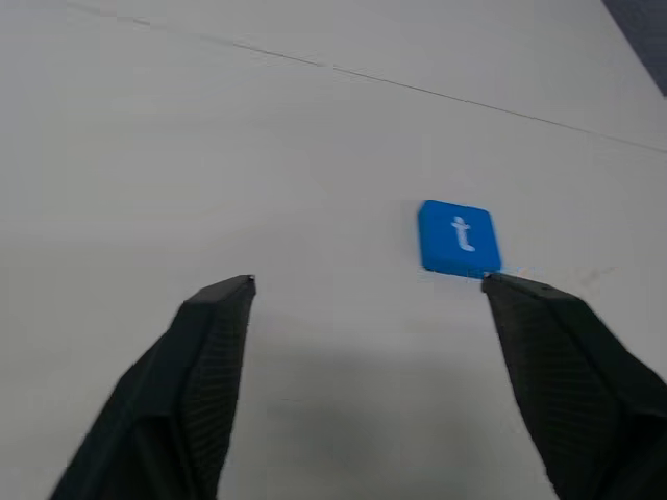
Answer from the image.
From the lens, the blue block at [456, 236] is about 18.9 centimetres away.
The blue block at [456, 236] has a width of 3.7 centimetres.
